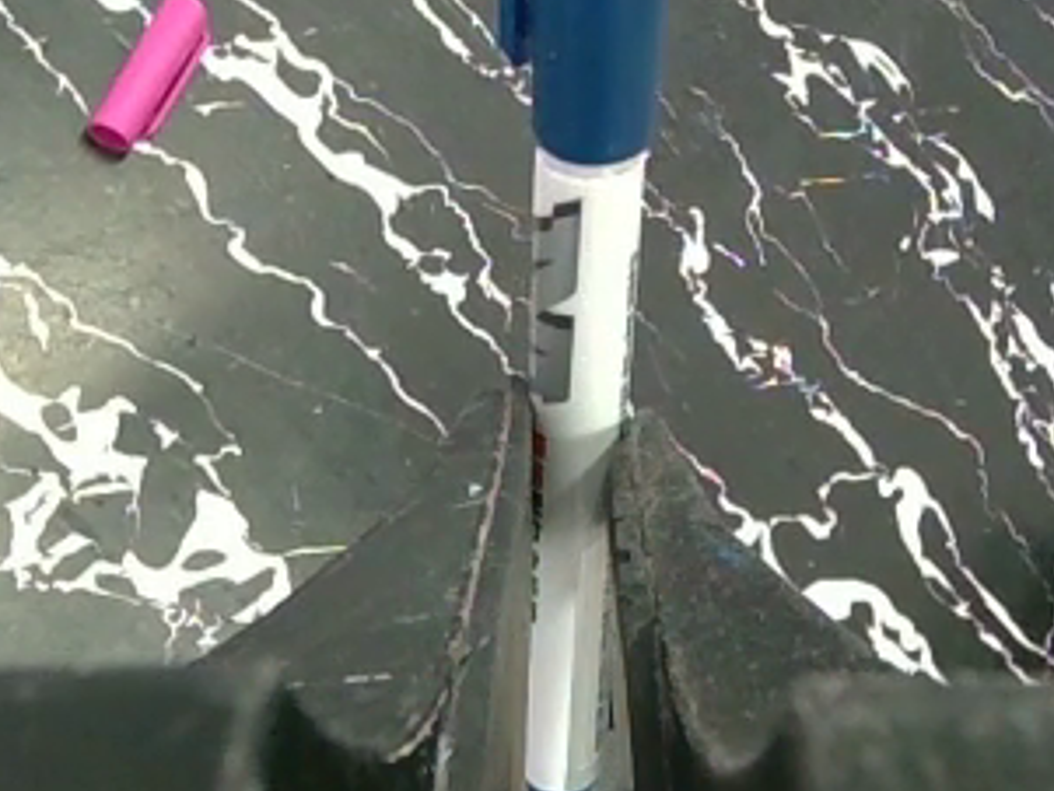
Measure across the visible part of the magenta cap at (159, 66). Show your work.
Physical size ≈ 4.3 cm
Edges: (107, 153), (199, 1)
Size in pixels = √((199 − 107)² + (153 − 1)²) = 178 px
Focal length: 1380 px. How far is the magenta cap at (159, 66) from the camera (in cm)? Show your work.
Depth = focal length × physical size / size in pixels = 1380 × 4.3 / 178 = 33.3 cm
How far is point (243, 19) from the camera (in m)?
0.345
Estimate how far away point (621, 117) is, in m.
0.117
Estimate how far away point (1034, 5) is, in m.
0.525
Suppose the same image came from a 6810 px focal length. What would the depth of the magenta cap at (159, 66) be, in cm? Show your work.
Depth = focal length × physical size / size in pixels = 6810 × 4.3 / 178 = 164.5 cm
